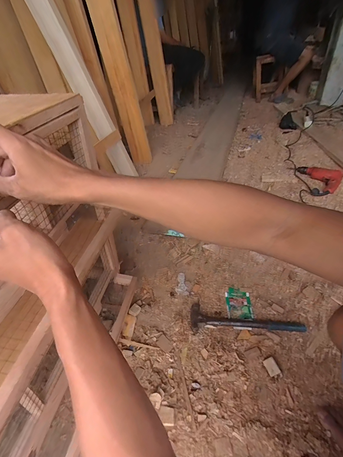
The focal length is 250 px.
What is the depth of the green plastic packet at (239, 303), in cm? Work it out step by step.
Edges: (238, 289), (238, 318)
Actual span ≈ 9.9 cm
Span in pixels = 318 − 289 = 29 px
Distance = focal length × actual span ÷ span in pixels = 250 × 9.9 ÷ 29 = 85.3 cm
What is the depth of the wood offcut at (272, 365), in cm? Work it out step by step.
Edges: (266, 358), (276, 376)
Actual span ≈ 5.5 cm
Span in pixels = √((276 − 266)² + (376 − 358)²) = 21 px
Distance = focal length × actual span ÷ span in pixels = 250 × 5.5 ÷ 21 = 65.5 cm
